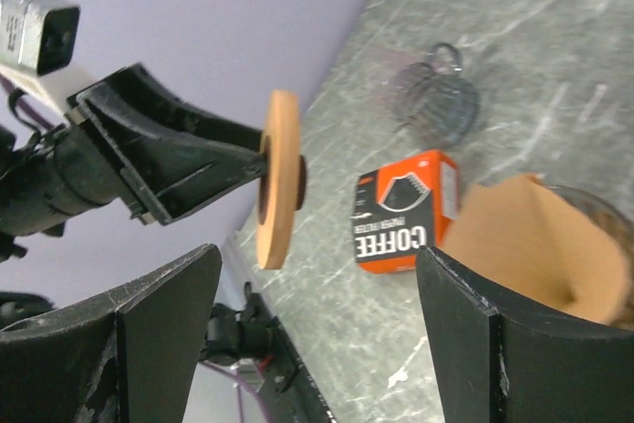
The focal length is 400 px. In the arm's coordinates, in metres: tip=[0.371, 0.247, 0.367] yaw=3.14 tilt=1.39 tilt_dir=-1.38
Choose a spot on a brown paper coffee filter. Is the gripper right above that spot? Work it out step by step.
Brown paper coffee filter: pixel (526, 240)
Where the gripper would land: (596, 331)
Offset right in the image ≈ 0.017 m, ignoring height (the point only appears left of the landing spot because of the viewpoint)
Offset up in the image ≈ 0.043 m
Image right, in the arm's axes = (cos(yaw), sin(yaw)) = (cos(3.14), sin(3.14)) = (-1.000, 0.002)
Image up, in the arm's axes = (-sin(yaw), cos(yaw)) = (-0.002, -1.000)
Move = offset right * image right + offset up * image up = 0.017 * (-1.000, 0.002) + 0.043 * (-0.002, -1.000) = (-0.017, -0.043) m
Goal = tip + move = (0.371, 0.247) + (-0.017, -0.043) = (0.354, 0.204) m
Length of the move = sqrt((-0.017)^2 + (-0.043)^2) = 0.046 m
Lined up (within 0.02 m)? 0.046 >= 0.02, so no
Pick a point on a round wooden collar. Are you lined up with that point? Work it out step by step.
Round wooden collar: pixel (282, 190)
Where the gripper would land: (596, 331)
Offset right in the image ≈ -0.051 m
Offset up in the image ≈ 0.051 m
Image right, in the arm's axes = (cos(yaw), sin(yaw)) = (cos(3.14), sin(3.14)) = (-1.000, 0.002)
Image up, in the arm's axes = (-sin(yaw), cos(yaw)) = (-0.002, -1.000)
Move = offset right * image right + offset up * image up = -0.051 * (-1.000, 0.002) + 0.051 * (-0.002, -1.000) = (0.051, -0.051) m
Goal = tip + move = (0.371, 0.247) + (0.051, -0.051) = (0.422, 0.196) m
Length of the move = sqrt(0.051^2 + (-0.051)^2) = 0.072 m
Lined up (within 0.02 m)? 0.072 >= 0.02, so no
